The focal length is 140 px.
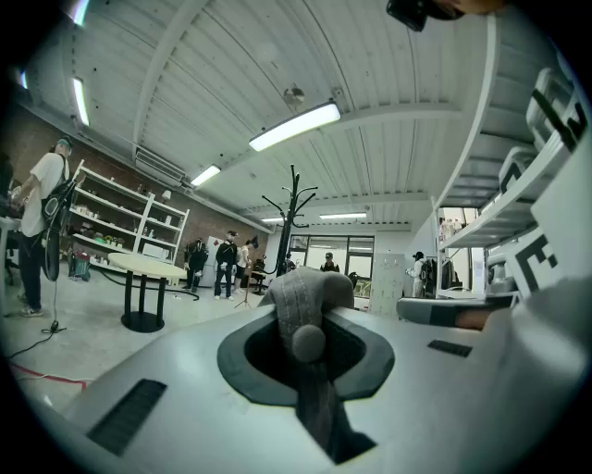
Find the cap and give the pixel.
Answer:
(302,294)

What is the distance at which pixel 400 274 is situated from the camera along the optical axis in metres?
2.395

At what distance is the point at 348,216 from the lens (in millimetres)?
2479

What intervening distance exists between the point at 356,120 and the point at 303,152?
800 millimetres

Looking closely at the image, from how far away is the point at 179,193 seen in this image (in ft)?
8.060

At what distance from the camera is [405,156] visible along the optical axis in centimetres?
126.8

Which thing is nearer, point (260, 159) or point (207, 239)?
point (260, 159)

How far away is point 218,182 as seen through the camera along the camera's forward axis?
2.502 meters

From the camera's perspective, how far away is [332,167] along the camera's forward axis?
5.788 feet

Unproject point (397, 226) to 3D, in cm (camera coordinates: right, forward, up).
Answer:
(229.0, 279.1, 29.6)

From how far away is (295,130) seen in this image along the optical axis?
3.474 feet

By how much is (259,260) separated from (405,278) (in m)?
3.528

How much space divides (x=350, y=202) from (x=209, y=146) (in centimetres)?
242.6

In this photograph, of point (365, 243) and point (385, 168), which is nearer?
point (385, 168)

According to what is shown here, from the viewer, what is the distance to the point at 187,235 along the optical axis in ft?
8.862

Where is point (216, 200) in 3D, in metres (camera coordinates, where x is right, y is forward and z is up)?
(-2.089, 3.189, 0.997)

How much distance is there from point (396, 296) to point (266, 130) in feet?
11.106

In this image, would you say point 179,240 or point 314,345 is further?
point 179,240
